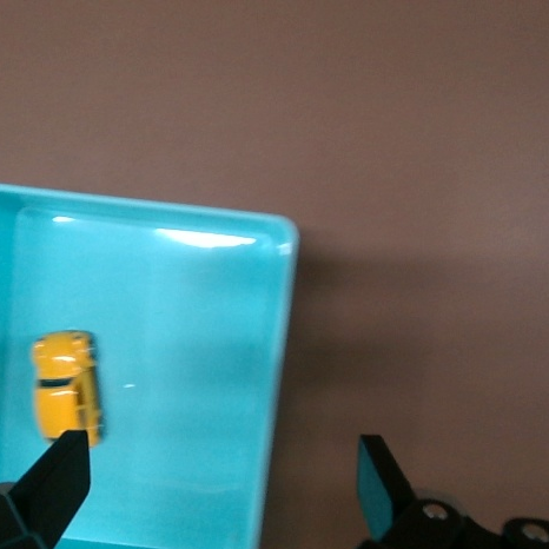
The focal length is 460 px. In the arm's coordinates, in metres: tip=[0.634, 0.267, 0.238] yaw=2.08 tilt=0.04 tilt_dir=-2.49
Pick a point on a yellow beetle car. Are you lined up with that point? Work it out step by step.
Yellow beetle car: at (67, 405)
Where the gripper would land: (243, 343)
Gap right in the image: about -0.145 m
Gap up in the image: about -0.044 m
Image right, in the arm's axes = (cos(yaw), sin(yaw)) = (cos(2.08), sin(2.08)) = (-0.487, 0.873)
Image up, in the arm's axes = (-sin(yaw), cos(yaw)) = (-0.873, -0.487)
Move = gap right * image right + gap up * image up = -0.145 * (-0.487, 0.873) + (-0.044) * (-0.873, -0.487) = (0.109, -0.105) m
Target = tip + move = (0.634, 0.267) + (0.109, -0.105) = (0.743, 0.162) m
Distance to move = sqrt(0.109^2 + (-0.105)^2) = 0.151 m
Lined up (within 0.02 m)? 0.151 >= 0.02, so no
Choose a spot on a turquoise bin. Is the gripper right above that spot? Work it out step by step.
Turquoise bin: at (180, 289)
Where the gripper would land: (243, 343)
Gap right in the image: about -0.055 m
Gap up in the image: about 0.050 m
Image right, in the arm's axes = (cos(yaw), sin(yaw)) = (cos(2.08), sin(2.08)) = (-0.487, 0.873)
Image up, in the arm's axes = (-sin(yaw), cos(yaw)) = (-0.873, -0.487)
Move = gap right * image right + gap up * image up = -0.055 * (-0.487, 0.873) + 0.050 * (-0.873, -0.487) = (-0.017, -0.072) m
Target = tip + move = (0.634, 0.267) + (-0.017, -0.072) = (0.617, 0.195) m
Distance to move = sqrt((-0.017)^2 + (-0.072)^2) = 0.074 m
Lined up (within 0.02 m)? 0.074 >= 0.02, so no
